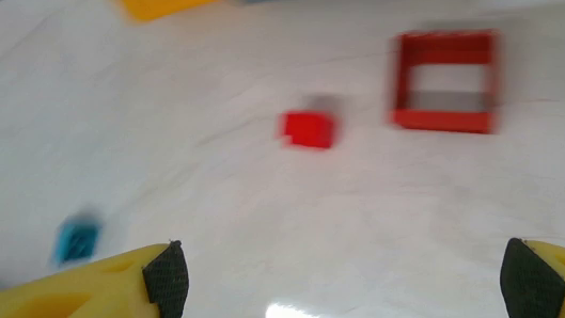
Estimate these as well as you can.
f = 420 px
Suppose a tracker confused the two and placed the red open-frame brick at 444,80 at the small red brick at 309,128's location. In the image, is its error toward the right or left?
left
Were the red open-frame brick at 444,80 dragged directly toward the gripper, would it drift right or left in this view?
left
